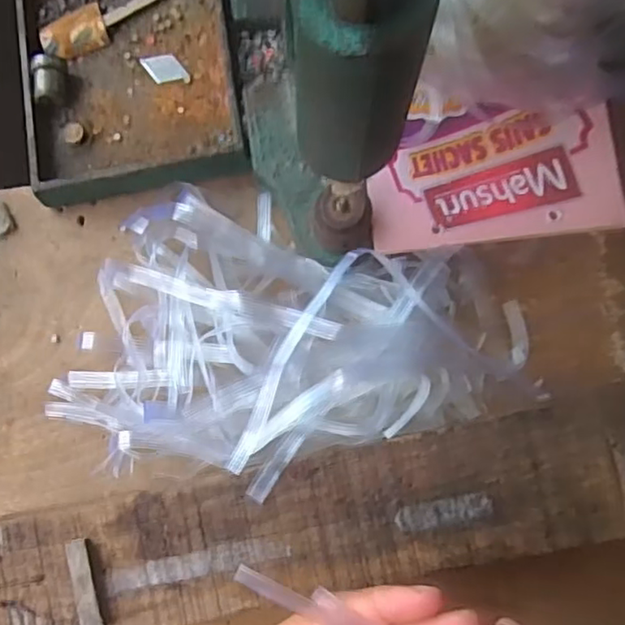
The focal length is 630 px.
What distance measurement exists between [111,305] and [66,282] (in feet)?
0.113

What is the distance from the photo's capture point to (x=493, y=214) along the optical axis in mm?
348

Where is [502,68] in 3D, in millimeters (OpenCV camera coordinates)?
(92, -122, 357)

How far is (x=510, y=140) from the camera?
357mm

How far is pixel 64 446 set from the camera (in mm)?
346

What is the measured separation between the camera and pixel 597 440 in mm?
315

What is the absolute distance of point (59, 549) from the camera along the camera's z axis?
28.6 centimetres

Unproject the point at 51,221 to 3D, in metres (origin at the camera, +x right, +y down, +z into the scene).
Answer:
(-0.164, -0.055, 0.375)

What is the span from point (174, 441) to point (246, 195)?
0.519ft

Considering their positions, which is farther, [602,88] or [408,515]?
[602,88]

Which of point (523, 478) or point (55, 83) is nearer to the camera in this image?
point (523, 478)

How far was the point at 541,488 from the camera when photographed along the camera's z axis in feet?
1.012

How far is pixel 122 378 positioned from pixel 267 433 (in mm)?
91

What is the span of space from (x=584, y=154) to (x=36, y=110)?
1.005ft

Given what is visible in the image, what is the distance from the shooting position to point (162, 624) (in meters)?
0.282

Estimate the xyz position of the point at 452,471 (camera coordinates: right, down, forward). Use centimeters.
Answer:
(6.4, 7.8, 30.6)

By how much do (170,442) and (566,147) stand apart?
25.6 centimetres

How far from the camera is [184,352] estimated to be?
331 millimetres

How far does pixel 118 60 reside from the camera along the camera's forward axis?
0.390m

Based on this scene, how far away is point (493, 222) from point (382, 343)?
8.5cm

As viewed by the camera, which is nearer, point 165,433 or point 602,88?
point 165,433
